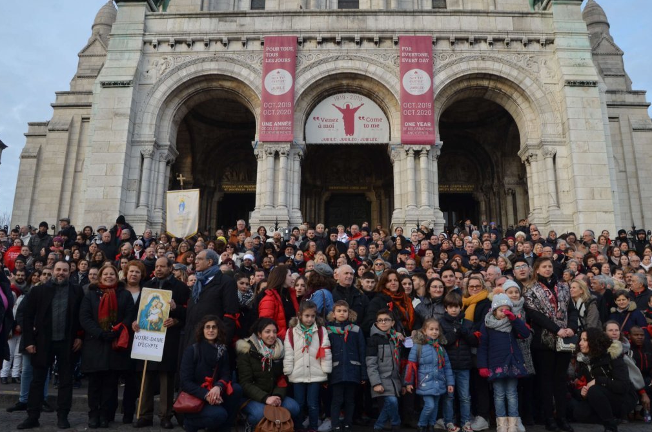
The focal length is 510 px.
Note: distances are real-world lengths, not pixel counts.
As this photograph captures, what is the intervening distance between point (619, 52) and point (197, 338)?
3017cm

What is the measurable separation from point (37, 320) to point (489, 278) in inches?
266

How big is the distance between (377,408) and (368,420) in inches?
8.9

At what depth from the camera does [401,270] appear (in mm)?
8970

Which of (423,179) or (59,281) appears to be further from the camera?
(423,179)

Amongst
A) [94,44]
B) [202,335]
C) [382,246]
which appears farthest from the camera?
[94,44]

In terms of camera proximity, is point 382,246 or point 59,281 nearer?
point 59,281

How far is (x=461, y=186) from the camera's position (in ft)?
78.4

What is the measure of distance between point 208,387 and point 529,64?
17161 mm

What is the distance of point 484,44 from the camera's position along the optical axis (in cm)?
1866

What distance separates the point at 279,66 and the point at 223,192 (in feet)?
25.7

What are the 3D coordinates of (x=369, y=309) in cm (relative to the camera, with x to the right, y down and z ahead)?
(59, 127, 685)

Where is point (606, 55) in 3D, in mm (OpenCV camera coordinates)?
(15790, -9012, 27805)

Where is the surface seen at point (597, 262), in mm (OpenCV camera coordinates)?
(5627, 964, 10268)

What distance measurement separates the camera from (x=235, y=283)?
730 cm

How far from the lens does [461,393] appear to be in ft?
21.4

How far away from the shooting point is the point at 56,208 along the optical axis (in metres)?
25.7

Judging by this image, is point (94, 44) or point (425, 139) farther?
point (94, 44)

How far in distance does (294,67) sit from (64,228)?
9.41 meters

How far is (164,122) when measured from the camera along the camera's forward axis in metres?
19.3

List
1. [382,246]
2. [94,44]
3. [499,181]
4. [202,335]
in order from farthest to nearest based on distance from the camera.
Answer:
[94,44]
[499,181]
[382,246]
[202,335]

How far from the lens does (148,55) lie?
1944 centimetres

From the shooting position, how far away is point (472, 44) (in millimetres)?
18683
